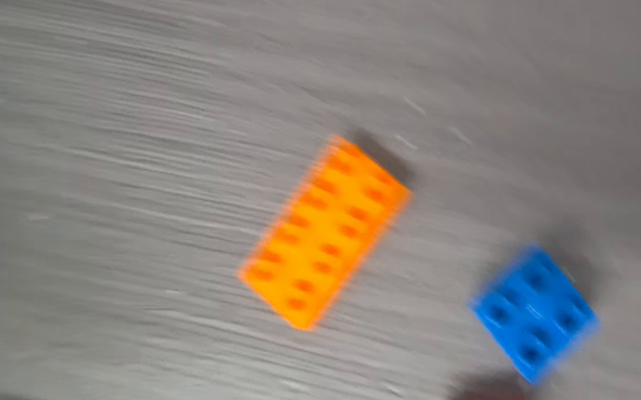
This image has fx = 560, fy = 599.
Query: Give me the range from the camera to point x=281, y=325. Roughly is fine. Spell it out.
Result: Twenty-three centimetres
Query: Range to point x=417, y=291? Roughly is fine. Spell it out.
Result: Twenty-one centimetres
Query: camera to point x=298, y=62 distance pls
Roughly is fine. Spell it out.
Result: Twenty-four centimetres
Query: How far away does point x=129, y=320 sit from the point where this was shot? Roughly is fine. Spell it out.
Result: Twenty-five centimetres
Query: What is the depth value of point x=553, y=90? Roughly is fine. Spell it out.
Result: Twenty centimetres
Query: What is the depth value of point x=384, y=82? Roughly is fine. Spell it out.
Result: Twenty-two centimetres
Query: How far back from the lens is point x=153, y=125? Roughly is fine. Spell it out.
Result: Twenty-six centimetres
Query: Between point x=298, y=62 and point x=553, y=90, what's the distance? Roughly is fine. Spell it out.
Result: Ten centimetres
